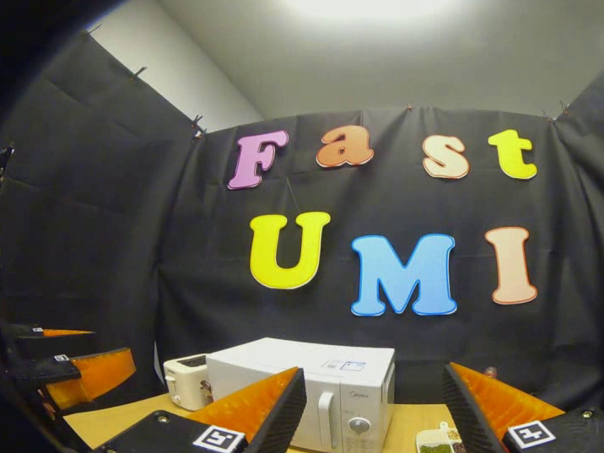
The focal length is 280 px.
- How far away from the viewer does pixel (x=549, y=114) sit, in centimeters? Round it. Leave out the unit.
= 88
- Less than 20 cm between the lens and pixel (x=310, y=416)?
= No
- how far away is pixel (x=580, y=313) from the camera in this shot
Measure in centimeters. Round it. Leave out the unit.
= 49
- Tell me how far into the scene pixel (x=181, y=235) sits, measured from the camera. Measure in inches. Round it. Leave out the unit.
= 49
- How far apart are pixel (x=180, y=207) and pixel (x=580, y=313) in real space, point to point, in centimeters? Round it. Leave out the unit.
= 179
